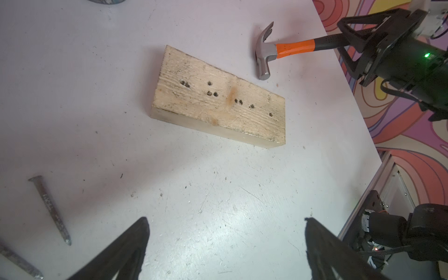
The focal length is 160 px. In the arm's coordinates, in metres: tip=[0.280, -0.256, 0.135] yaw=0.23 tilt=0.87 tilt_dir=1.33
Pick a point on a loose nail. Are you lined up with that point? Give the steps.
Loose nail: at (49, 208)
Going straight down, the gripper lands at: (179, 205)
Gap right in the image ≈ -0.121 m
Gap up in the image ≈ 0.003 m
Image right, in the arm's axes = (cos(yaw), sin(yaw)) = (cos(0.23), sin(0.23)) = (0.974, 0.228)
Image up, in the arm's axes = (-sin(yaw), cos(yaw)) = (-0.228, 0.974)
Move = gap right × image right + gap up × image up = -0.121 × (0.974, 0.228) + 0.003 × (-0.228, 0.974) = (-0.119, -0.025) m
Target = tip + move = (0.280, -0.256) + (-0.119, -0.025) = (0.161, -0.281) m
Length of the move = √((-0.119)² + (-0.025)²) = 0.122 m
Lined up (within 0.02 m)? 0.122 ≥ 0.02, so no
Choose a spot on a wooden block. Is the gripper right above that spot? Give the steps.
Wooden block: at (218, 101)
Going straight down, the gripper lands at: (179, 205)
Gap right in the image ≈ 0.032 m
Gap up in the image ≈ 0.123 m
Image right, in the arm's axes = (cos(yaw), sin(yaw)) = (cos(0.23), sin(0.23)) = (0.974, 0.228)
Image up, in the arm's axes = (-sin(yaw), cos(yaw)) = (-0.228, 0.974)
Move = gap right × image right + gap up × image up = 0.032 × (0.974, 0.228) + 0.123 × (-0.228, 0.974) = (0.003, 0.127) m
Target = tip + move = (0.280, -0.256) + (0.003, 0.127) = (0.283, -0.129) m
Length of the move = √(0.003² + 0.127²) = 0.127 m
Lined up (within 0.02 m)? 0.127 ≥ 0.02, so no
